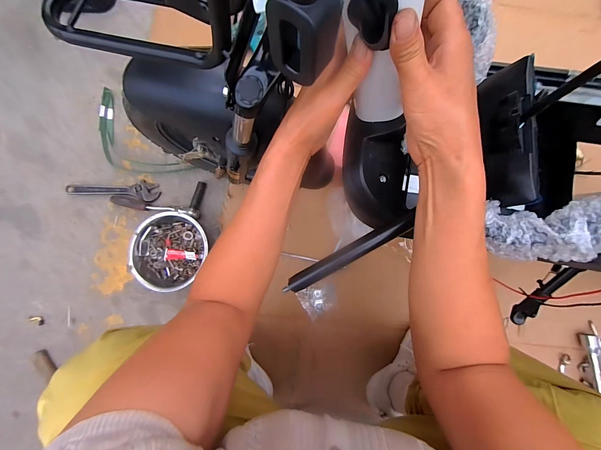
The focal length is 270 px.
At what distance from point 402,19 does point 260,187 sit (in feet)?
0.61

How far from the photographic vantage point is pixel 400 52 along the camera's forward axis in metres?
0.20

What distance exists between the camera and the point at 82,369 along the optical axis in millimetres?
248

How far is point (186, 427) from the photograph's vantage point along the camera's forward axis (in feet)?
0.65

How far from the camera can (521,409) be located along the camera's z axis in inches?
8.75

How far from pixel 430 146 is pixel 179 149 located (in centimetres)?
53.7

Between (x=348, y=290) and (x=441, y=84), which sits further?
(x=348, y=290)

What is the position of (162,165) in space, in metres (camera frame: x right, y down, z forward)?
(-0.381, -0.164, 0.750)

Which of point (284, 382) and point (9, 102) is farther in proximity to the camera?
point (9, 102)

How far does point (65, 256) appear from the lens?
721 millimetres

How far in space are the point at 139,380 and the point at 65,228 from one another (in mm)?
729

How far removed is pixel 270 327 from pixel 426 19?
0.63 meters

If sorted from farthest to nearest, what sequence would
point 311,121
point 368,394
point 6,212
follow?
point 6,212 > point 368,394 > point 311,121

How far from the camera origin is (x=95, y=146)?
766mm

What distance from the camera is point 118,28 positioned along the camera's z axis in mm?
844

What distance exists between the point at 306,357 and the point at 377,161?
20.54 inches

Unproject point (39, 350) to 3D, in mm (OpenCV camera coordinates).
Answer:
(-661, 320, 682)

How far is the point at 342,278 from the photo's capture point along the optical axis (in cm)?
67.6

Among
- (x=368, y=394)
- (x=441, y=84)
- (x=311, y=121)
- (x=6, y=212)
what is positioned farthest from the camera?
(x=6, y=212)

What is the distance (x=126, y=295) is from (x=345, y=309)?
1.813 ft

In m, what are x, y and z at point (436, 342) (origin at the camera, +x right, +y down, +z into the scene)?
(0.138, 0.120, 0.276)

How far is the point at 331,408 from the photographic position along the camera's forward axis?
2.072 ft

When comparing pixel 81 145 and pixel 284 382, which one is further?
pixel 81 145
